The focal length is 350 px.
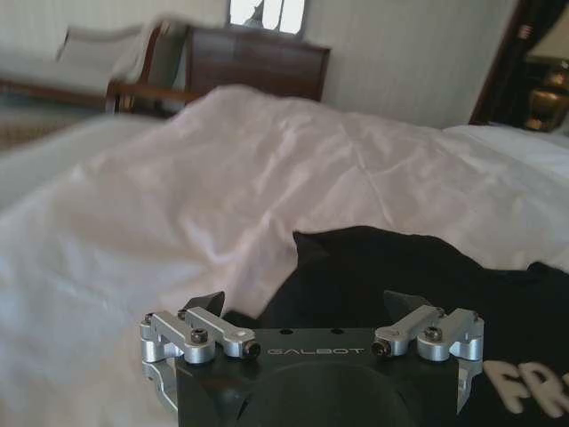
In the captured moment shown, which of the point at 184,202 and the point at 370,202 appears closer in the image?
the point at 184,202

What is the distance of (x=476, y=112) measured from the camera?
10.750ft

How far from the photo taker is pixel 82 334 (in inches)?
10.70

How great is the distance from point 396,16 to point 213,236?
332.4 centimetres

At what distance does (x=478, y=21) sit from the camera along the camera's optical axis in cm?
304.2

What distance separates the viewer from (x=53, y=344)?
0.839 feet

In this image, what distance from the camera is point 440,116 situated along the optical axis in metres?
3.39

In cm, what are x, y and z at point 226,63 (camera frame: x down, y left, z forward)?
(-122.6, 46.9, 278.0)

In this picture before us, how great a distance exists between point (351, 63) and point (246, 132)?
8.864ft

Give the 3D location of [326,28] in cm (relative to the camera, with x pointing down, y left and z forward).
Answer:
(-166.9, -36.4, 306.9)

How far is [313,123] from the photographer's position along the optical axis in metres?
1.07

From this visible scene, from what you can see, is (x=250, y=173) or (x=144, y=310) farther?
(x=250, y=173)

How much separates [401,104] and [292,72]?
3.909 feet

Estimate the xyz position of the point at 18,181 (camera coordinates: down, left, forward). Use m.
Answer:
(-0.085, 0.633, 0.826)

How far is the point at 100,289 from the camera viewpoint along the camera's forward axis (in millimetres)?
301

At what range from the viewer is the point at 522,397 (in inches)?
9.82

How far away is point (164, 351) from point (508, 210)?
71.8cm

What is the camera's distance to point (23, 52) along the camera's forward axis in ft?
9.84

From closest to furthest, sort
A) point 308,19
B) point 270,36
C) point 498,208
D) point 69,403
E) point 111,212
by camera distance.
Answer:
point 69,403, point 111,212, point 498,208, point 270,36, point 308,19

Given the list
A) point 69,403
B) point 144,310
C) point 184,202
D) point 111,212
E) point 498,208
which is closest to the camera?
point 69,403

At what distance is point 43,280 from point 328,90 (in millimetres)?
3322

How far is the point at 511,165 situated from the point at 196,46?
2.50 metres
